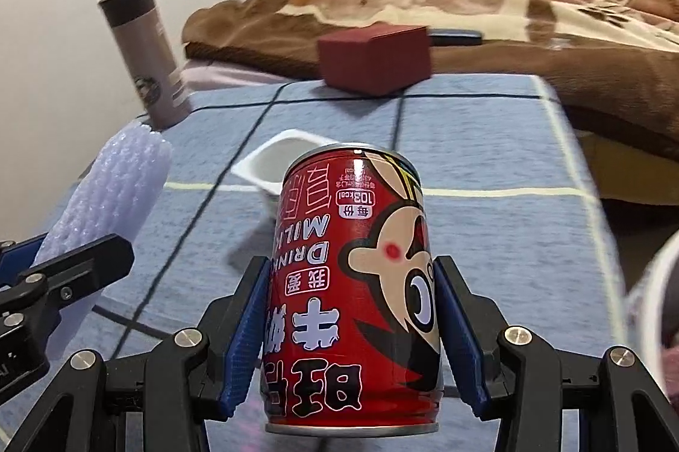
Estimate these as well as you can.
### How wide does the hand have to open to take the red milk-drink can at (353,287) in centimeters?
4.6

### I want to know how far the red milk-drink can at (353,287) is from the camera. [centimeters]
8.9

